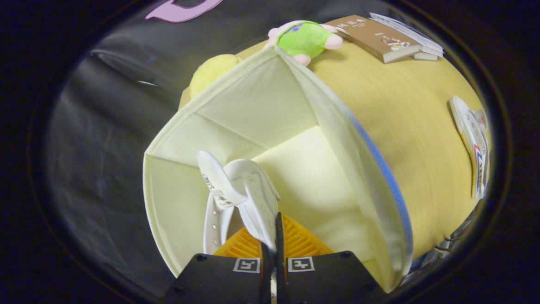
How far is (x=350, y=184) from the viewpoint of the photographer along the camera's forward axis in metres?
0.180

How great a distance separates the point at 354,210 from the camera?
0.558ft

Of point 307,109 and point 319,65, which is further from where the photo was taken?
point 319,65

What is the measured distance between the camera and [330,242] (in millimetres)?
166

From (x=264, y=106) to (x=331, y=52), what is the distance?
31.0 centimetres

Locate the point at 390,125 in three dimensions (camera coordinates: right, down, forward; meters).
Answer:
(0.199, -0.054, 0.189)

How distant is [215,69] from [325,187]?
340 millimetres

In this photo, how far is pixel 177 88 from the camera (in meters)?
0.638

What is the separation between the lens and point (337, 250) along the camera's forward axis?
0.519 feet

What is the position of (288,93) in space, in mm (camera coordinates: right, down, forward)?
(18, -66, 138)

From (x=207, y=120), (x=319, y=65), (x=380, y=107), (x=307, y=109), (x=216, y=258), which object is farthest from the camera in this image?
(x=319, y=65)

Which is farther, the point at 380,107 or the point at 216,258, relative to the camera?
the point at 380,107

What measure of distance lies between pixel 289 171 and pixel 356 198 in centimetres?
10.6

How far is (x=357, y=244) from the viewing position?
0.495ft

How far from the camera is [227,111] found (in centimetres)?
13.8

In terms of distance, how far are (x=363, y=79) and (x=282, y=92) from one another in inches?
8.73

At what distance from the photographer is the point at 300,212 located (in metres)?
0.193

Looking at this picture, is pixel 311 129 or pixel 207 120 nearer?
pixel 207 120

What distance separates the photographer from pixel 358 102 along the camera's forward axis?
22.3 centimetres

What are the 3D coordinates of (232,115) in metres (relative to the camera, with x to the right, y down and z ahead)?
(-0.037, -0.042, 0.146)

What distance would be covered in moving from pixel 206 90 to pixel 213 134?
0.067m

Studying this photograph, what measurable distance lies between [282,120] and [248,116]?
0.045m

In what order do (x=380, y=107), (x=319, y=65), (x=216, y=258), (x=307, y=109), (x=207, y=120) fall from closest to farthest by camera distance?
(x=216, y=258) → (x=207, y=120) → (x=307, y=109) → (x=380, y=107) → (x=319, y=65)
